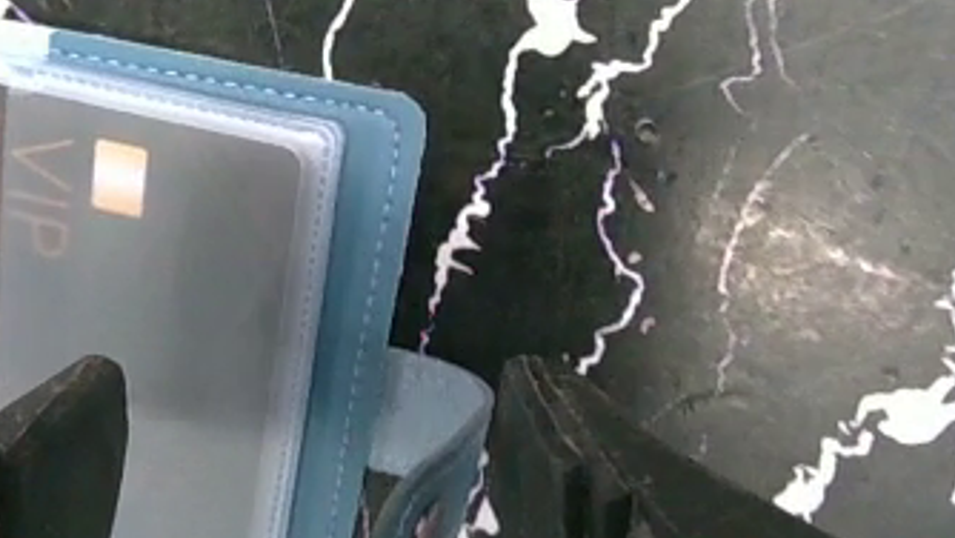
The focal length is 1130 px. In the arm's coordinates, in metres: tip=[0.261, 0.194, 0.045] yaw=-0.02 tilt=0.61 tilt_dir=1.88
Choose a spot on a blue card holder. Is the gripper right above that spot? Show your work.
Blue card holder: pixel (187, 216)
Spot straight below the gripper: (350, 308)
Offset right in the picture ≈ -0.024 m
Offset up in the picture ≈ 0.015 m
Picture right, in the arm's axes = (cos(yaw), sin(yaw)) = (cos(-0.02), sin(-0.02)) = (1.000, -0.020)
Picture up, in the arm's axes = (-sin(yaw), cos(yaw)) = (0.020, 1.000)
Move = offset right × picture right + offset up × picture up = -0.024 × (1.000, -0.020) + 0.015 × (0.020, 1.000) = (-0.024, 0.015) m
Goal = tip + move = (0.261, 0.194) + (-0.024, 0.015) = (0.237, 0.209) m
Length of the move = √((-0.024)² + 0.015²) = 0.028 m
Lined up (within 0.02 m)? 0.028 ≥ 0.02, so no
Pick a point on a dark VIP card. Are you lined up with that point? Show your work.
Dark VIP card: pixel (135, 238)
Spot straight below the gripper: (350, 308)
Offset right in the picture ≈ -0.032 m
Offset up in the picture ≈ 0.010 m
Picture right, in the arm's axes = (cos(yaw), sin(yaw)) = (cos(-0.02), sin(-0.02)) = (1.000, -0.020)
Picture up, in the arm's axes = (-sin(yaw), cos(yaw)) = (0.020, 1.000)
Move = offset right × picture right + offset up × picture up = -0.032 × (1.000, -0.020) + 0.010 × (0.020, 1.000) = (-0.032, 0.011) m
Goal = tip + move = (0.261, 0.194) + (-0.032, 0.011) = (0.229, 0.205) m
Length of the move = √((-0.032)² + 0.011²) = 0.034 m
Lined up (within 0.02 m)? 0.034 ≥ 0.02, so no
